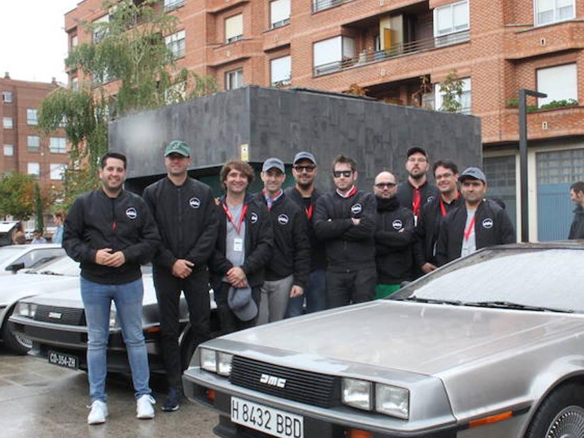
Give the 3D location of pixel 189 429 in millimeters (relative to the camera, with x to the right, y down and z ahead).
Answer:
(-710, 1459, 5140)

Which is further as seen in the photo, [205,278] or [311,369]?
[205,278]

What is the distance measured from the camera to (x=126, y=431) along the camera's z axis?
5.15 meters

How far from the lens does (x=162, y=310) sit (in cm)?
575

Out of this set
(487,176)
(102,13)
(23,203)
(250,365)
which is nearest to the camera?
(250,365)

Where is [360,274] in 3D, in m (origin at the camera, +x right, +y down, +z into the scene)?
(0.57, 0.46, 6.14)

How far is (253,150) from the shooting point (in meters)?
10.4

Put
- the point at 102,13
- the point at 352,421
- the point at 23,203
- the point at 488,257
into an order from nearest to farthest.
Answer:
1. the point at 352,421
2. the point at 488,257
3. the point at 102,13
4. the point at 23,203

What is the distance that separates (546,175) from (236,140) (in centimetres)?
1688

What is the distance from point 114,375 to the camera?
7.29 metres

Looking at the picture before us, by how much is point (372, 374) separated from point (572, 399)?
987 mm

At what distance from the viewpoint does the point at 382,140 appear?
466 inches

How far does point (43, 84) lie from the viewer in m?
76.5

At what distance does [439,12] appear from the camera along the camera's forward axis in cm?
2639

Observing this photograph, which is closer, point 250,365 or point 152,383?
point 250,365

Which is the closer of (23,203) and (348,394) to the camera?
(348,394)

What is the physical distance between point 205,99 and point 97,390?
6.62m

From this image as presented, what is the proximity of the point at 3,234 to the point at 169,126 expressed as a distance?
741cm

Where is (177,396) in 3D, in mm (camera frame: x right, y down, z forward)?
(-884, 1374, 5762)

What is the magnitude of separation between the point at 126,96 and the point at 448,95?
1103cm

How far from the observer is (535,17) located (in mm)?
24028

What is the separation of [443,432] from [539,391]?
0.54 metres

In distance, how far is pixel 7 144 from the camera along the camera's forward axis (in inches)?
2877
